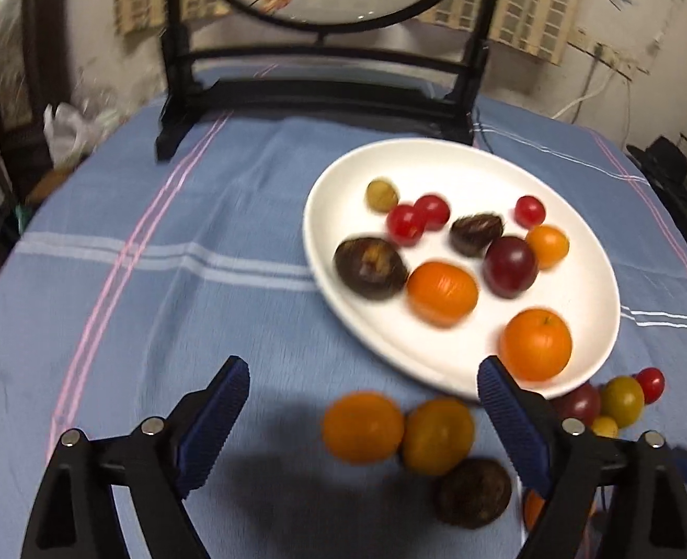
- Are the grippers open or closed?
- The grippers look open.
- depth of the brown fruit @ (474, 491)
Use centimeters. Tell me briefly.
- 12.3 centimeters.
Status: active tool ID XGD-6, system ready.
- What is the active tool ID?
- It's XGD-6.
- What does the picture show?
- Two grippers reach over a table with a blue cloth, where assorted small fruits lie on and beside a white plate, with a black stand behind.
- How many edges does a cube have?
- Twelve edges.
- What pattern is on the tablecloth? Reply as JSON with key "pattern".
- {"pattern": "stripes"}
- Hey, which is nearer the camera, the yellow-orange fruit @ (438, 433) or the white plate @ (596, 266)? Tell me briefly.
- The yellow-orange fruit, it seems.
